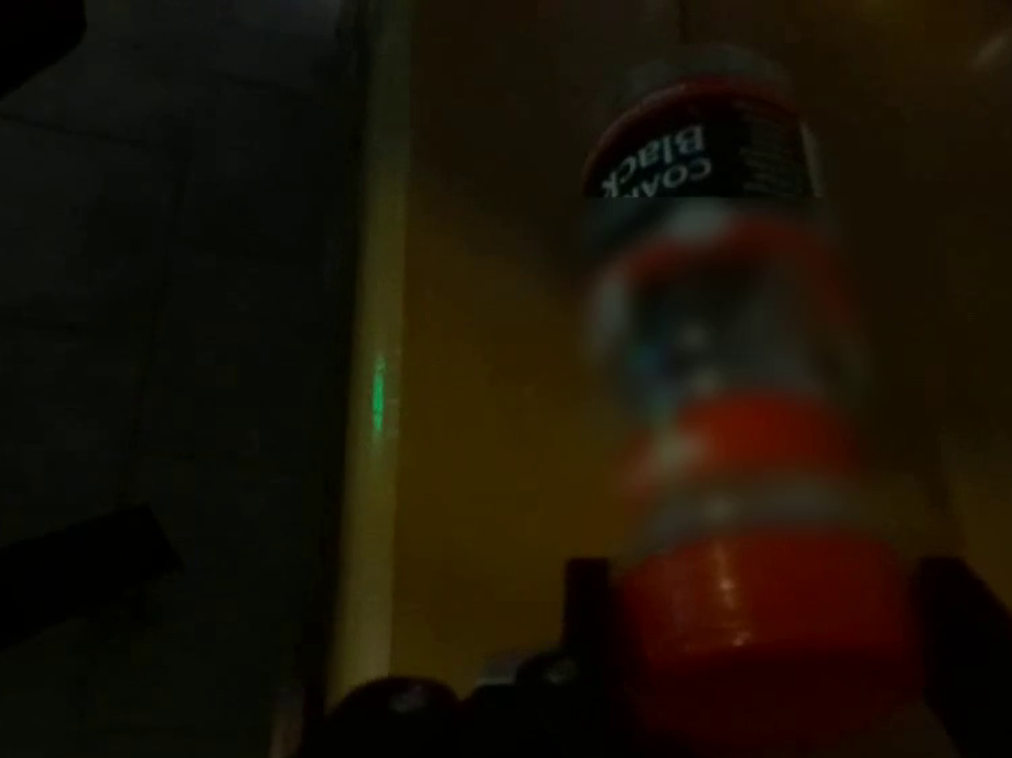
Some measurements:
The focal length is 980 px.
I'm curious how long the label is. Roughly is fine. 4 cm
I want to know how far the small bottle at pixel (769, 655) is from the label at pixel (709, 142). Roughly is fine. 10 cm
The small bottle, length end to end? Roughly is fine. 14 cm
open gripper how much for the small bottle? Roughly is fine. 4 cm
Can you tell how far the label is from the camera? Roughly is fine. 19 cm
